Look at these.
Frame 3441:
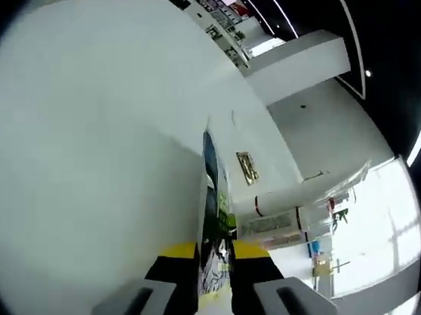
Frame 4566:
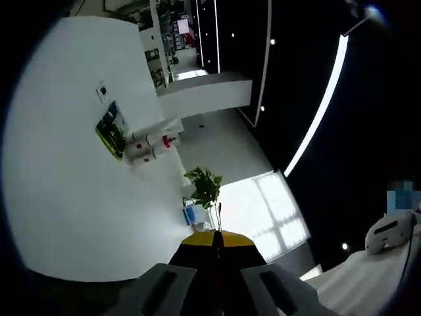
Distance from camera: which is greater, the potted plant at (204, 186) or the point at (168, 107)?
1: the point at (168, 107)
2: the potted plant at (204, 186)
1: the point at (168, 107)
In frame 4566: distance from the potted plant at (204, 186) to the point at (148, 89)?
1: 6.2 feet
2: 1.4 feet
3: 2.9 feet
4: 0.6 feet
3: 2.9 feet
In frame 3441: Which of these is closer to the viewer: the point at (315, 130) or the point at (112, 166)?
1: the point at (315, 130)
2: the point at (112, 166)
2: the point at (112, 166)
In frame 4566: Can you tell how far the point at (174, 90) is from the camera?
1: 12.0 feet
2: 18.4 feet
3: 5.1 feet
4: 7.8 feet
4: 7.8 feet
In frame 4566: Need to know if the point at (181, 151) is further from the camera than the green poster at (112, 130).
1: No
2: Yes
2: Yes
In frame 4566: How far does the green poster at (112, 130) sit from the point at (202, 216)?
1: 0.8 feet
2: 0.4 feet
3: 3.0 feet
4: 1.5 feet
3: 3.0 feet
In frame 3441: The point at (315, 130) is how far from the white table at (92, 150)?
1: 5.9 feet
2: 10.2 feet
2: 10.2 feet
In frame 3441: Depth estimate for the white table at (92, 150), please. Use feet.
0.3 feet
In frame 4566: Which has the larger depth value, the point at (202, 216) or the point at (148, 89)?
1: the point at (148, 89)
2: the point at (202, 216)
2: the point at (202, 216)
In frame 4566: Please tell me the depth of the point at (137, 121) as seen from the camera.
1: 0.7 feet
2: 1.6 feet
2: 1.6 feet
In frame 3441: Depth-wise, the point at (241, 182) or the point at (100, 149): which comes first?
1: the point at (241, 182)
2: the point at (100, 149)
2: the point at (100, 149)
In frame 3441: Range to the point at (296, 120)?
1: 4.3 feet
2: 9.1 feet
2: 9.1 feet
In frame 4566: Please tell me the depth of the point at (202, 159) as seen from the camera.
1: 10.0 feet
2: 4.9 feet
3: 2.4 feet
1: 10.0 feet
